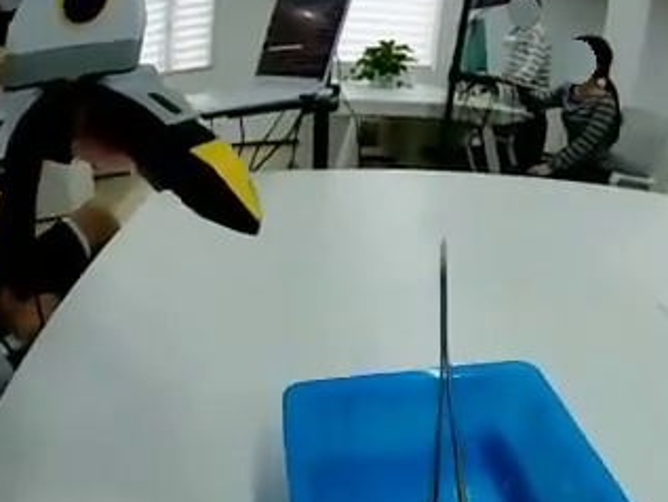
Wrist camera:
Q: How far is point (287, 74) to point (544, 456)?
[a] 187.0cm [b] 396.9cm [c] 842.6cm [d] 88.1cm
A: d
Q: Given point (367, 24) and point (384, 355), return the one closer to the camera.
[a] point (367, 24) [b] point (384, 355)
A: b
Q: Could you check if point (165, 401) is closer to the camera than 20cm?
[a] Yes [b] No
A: b
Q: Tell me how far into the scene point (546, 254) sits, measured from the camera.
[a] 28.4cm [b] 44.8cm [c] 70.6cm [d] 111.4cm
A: b
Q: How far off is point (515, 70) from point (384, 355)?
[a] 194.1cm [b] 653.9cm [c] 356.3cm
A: a
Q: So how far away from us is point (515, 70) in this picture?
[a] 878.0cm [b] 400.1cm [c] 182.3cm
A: c
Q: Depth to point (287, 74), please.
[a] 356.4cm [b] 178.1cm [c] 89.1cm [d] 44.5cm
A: c
